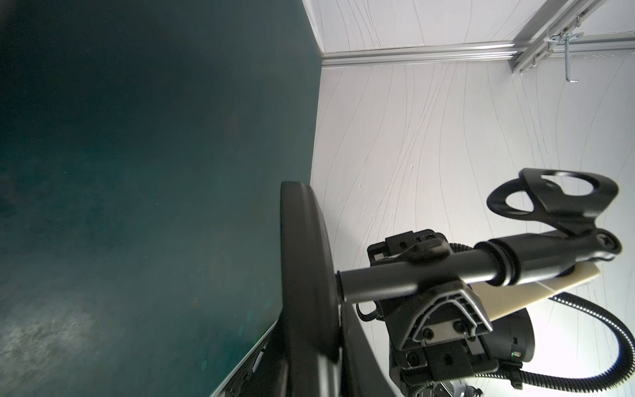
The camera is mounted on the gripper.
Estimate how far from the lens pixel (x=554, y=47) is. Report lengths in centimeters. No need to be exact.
Estimated at 56 cm.
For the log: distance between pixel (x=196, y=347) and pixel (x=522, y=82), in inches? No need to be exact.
Approximately 37 in.
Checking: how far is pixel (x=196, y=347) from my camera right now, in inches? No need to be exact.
11 in from the camera.
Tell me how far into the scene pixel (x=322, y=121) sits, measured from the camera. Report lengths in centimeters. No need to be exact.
That's 74 cm.
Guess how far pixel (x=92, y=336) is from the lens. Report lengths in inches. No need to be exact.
7 in, roughly.
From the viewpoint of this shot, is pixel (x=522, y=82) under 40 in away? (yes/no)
yes
